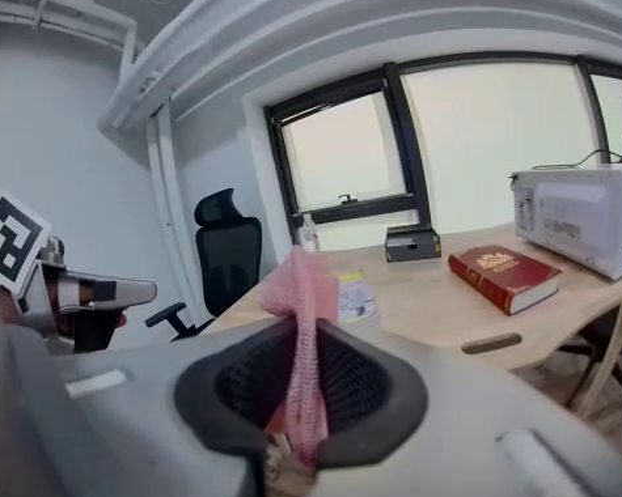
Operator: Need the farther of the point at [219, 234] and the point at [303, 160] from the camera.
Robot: the point at [303, 160]
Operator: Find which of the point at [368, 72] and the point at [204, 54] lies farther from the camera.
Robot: the point at [368, 72]
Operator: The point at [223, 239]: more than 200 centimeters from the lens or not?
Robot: no
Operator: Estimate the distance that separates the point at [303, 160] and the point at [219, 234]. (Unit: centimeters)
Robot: 82.2 centimeters
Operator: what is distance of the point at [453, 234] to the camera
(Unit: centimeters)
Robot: 81.3 centimeters
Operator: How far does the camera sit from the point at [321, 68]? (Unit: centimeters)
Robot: 88.2 centimeters
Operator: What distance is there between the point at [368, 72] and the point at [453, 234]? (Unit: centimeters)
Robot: 114.0 centimeters
